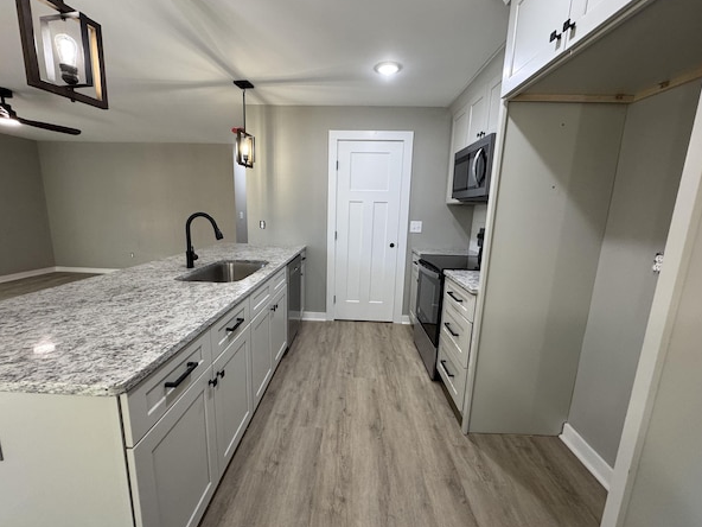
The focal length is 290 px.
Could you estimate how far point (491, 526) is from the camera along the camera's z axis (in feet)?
4.45

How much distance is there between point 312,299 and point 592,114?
300cm

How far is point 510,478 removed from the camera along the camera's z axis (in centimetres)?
161

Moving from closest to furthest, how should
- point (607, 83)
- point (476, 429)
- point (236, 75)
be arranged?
point (607, 83), point (476, 429), point (236, 75)

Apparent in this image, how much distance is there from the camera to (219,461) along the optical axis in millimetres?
1393

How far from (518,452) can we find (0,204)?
8097 millimetres

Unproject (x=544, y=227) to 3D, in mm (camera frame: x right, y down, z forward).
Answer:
(1086, -203, 1700)

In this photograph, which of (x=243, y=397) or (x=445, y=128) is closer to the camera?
(x=243, y=397)

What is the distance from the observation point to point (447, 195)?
11.1 ft

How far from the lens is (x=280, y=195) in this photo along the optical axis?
11.5 feet

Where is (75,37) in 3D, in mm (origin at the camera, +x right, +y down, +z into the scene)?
(-991, -809, 1024)

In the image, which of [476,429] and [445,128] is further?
[445,128]

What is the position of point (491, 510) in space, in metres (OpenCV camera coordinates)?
(0.67, 1.19, 1.43)

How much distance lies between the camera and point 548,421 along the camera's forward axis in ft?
6.28

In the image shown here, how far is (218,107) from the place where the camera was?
11.6 feet

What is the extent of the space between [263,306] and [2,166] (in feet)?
21.6

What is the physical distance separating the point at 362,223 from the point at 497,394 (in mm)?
2242

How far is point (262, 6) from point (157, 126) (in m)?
3.82

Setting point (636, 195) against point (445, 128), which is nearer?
point (636, 195)

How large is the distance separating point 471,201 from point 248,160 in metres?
2.14

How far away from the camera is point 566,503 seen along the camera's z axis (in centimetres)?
149

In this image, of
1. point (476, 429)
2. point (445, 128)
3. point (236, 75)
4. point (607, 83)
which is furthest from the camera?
point (445, 128)

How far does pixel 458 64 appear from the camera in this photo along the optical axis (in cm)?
237
